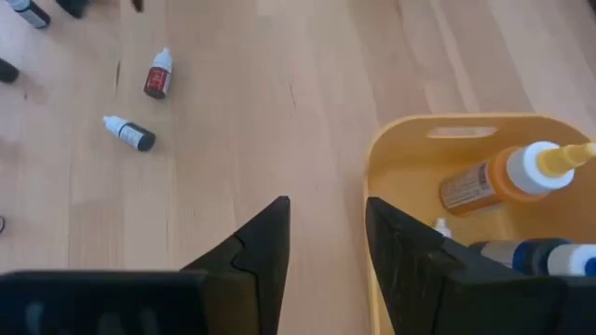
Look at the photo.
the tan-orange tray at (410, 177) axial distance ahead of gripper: 5.6 in
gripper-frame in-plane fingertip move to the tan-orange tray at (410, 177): Right 3.4 in, down 1.7 in
